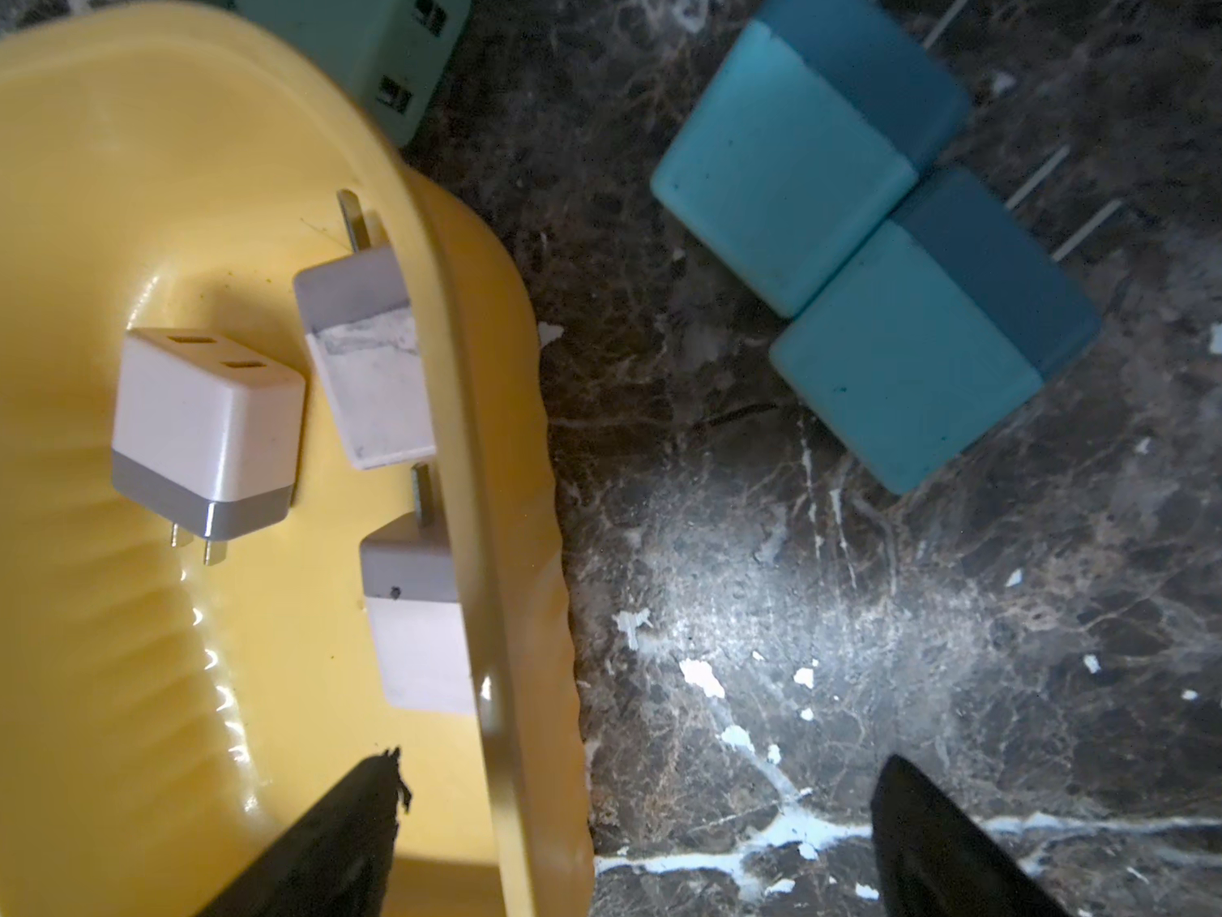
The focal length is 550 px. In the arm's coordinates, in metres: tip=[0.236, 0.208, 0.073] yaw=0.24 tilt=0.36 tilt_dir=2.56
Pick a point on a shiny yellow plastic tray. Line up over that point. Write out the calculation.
Shiny yellow plastic tray: pixel (105, 169)
Where the gripper would land: (688, 611)
Error right in the image ≈ -0.125 m
Error up in the image ≈ 0.104 m
Image right, in the arm's axes = (cos(yaw), sin(yaw)) = (cos(0.24), sin(0.24)) = (0.971, 0.238)
Image up, in the arm's axes = (-sin(yaw), cos(yaw)) = (-0.238, 0.971)
Move = error right · image right + error up · image up = -0.125 · (0.971, 0.238) + 0.104 · (-0.238, 0.971) = (-0.146, 0.071) m
Target = tip + move = (0.236, 0.208) + (-0.146, 0.071) = (0.090, 0.279) m
Length of the move = √((-0.146)² + 0.071²) = 0.162 m
Lined up before the move (within 0.02 m)? 0.162 ≥ 0.02, so no
